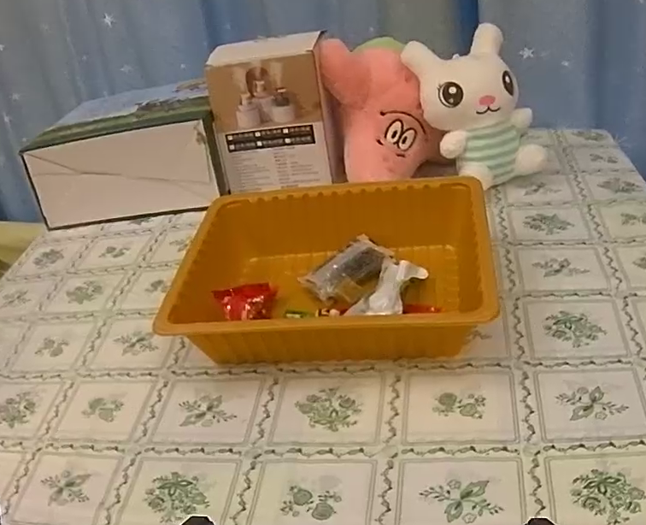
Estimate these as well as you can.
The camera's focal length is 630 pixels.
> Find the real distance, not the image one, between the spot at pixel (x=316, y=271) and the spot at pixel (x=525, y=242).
213 millimetres
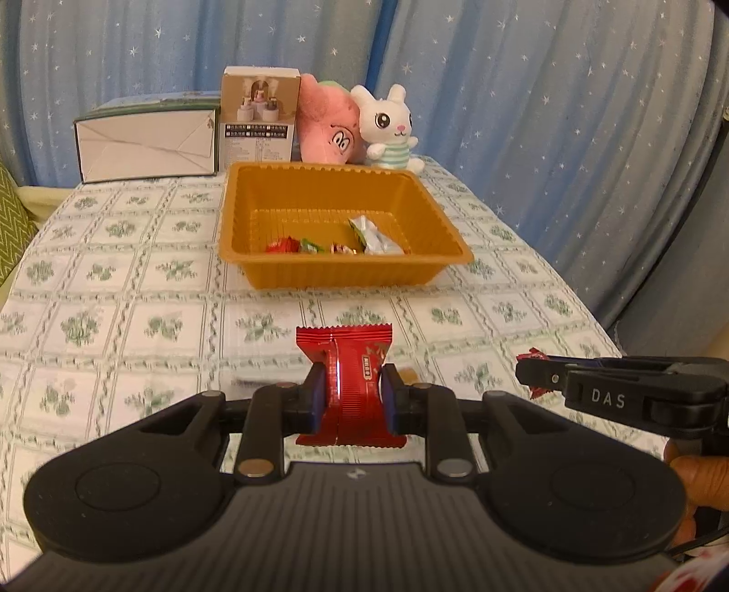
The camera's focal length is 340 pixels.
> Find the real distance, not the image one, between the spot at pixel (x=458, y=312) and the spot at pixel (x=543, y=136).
732 millimetres
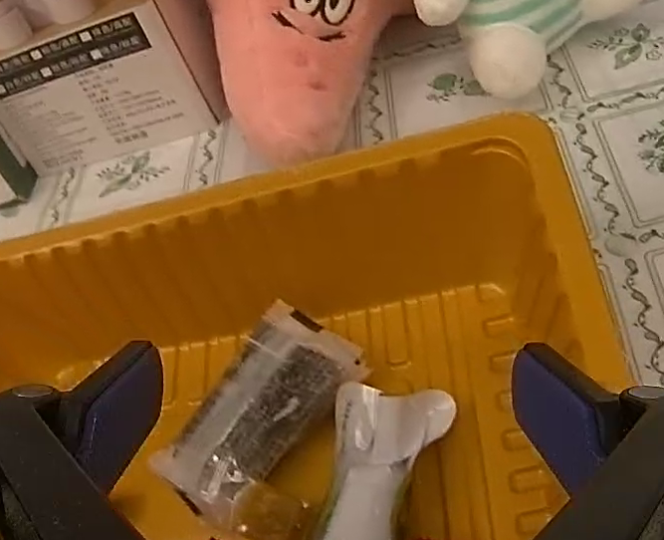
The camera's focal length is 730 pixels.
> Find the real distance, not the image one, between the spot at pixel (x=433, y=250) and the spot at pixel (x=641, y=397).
196 millimetres
